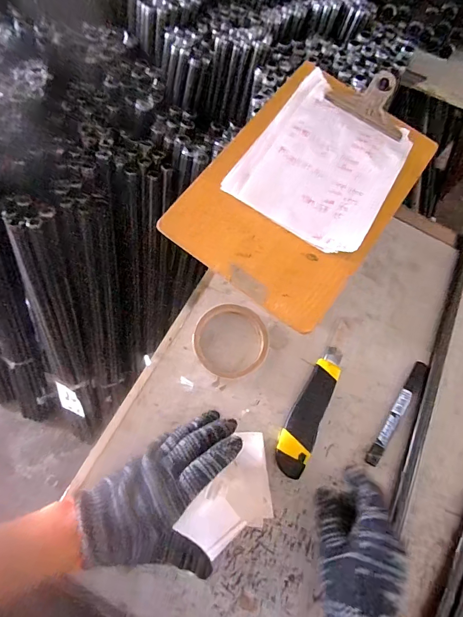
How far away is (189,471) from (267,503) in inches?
4.96

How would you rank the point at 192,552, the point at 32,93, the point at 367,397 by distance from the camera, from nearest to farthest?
1. the point at 192,552
2. the point at 367,397
3. the point at 32,93

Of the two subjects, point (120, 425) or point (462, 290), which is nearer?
point (120, 425)

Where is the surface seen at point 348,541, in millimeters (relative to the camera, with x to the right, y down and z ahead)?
(104, 208, 326)

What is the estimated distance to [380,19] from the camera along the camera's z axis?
0.606 meters

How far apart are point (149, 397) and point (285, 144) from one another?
1.066ft

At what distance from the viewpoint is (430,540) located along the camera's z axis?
1.344ft

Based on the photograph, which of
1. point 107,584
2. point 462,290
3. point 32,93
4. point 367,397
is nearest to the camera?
point 107,584

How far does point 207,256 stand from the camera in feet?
1.216

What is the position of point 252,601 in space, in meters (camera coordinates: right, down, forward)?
(0.022, 0.307, 0.383)

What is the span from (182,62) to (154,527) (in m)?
0.647

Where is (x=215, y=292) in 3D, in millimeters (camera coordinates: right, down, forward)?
(-21, -21, 472)

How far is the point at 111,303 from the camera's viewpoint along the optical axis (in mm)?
768

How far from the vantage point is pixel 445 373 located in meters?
0.452

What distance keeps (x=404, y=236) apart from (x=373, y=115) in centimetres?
16.0

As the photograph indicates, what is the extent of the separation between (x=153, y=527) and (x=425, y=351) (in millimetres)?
376

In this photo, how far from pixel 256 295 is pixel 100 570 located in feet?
1.062

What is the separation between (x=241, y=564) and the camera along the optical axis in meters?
0.392

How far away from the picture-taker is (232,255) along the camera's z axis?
1.221 ft

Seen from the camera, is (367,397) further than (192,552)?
Yes

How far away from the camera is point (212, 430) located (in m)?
0.367

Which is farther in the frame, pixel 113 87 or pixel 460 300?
pixel 113 87

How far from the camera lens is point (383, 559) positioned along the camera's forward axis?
31.6cm
